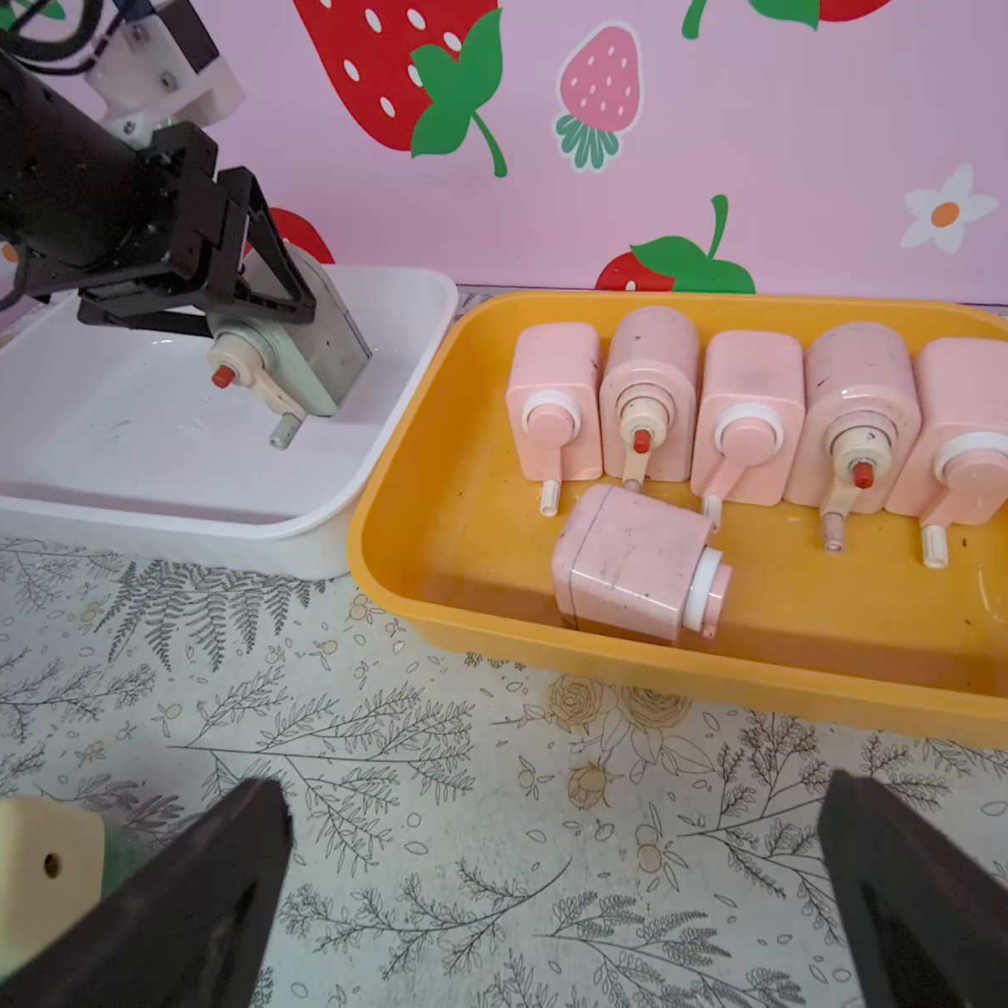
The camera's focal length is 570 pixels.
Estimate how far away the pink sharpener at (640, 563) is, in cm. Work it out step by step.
Physical span: about 7.6 cm
Endpoints: (555, 549), (730, 578)
Span in the image = sqrt((730 - 555)^2 + (578 - 549)^2) = 177 px
Depth = focal length * physical span / span in the image = 570 * 7.6 / 177 = 24.5 cm
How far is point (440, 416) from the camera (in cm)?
36.6
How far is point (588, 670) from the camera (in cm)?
27.5
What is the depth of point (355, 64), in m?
0.476
